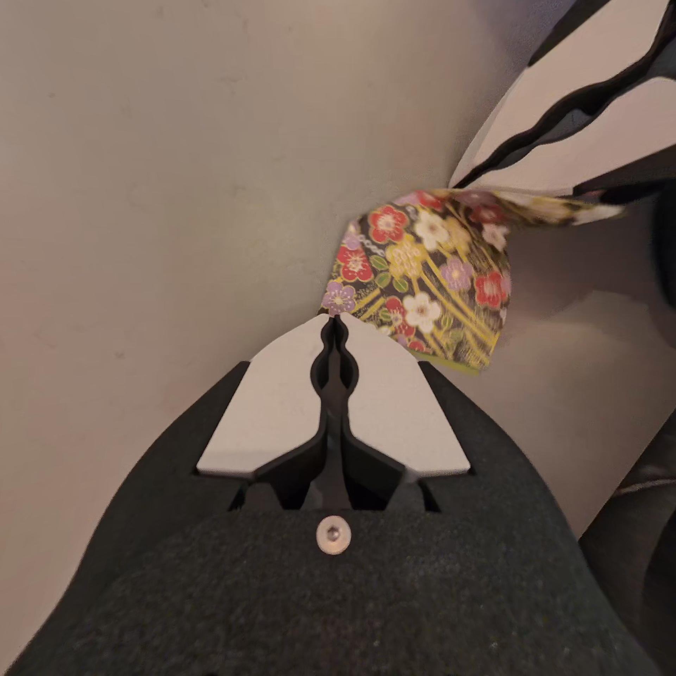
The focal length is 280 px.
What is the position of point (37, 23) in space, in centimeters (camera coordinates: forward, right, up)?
(12.7, -13.5, 14.1)

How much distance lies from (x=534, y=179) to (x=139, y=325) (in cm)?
19.7

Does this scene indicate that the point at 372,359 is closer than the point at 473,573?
No

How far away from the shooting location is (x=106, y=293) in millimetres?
126

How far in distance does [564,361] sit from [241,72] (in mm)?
248

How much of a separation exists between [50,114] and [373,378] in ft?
0.595

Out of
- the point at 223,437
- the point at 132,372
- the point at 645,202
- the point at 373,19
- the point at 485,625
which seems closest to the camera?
the point at 485,625

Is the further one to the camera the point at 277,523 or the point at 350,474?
the point at 350,474

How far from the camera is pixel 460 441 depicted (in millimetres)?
69

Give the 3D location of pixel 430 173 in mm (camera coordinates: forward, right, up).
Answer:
(168, 54, 97)

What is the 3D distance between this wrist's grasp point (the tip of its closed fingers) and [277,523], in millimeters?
103

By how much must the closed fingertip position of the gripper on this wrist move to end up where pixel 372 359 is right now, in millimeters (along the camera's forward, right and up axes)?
(-47, 13, -17)

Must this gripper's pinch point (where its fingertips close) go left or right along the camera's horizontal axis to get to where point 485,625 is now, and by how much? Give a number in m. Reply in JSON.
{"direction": "right", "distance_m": 0.022}

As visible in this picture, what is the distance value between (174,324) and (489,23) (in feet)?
0.887

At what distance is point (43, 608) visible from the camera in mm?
112

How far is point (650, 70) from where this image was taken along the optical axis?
0.381 feet

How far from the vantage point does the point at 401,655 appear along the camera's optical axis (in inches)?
1.47

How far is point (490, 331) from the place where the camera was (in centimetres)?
16.3

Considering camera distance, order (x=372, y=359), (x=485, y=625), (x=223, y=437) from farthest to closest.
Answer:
(x=372, y=359) > (x=223, y=437) > (x=485, y=625)

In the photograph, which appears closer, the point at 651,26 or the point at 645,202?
the point at 651,26

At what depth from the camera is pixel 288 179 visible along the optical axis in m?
0.148

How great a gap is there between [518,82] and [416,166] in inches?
2.13

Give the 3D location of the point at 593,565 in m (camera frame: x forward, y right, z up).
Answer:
(0.167, 0.150, -0.134)

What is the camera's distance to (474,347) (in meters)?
0.161

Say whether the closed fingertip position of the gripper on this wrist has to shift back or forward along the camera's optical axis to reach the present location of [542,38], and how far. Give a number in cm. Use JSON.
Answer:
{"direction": "forward", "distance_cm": 5.2}

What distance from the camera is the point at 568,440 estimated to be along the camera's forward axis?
175mm

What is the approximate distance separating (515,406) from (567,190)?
0.378ft
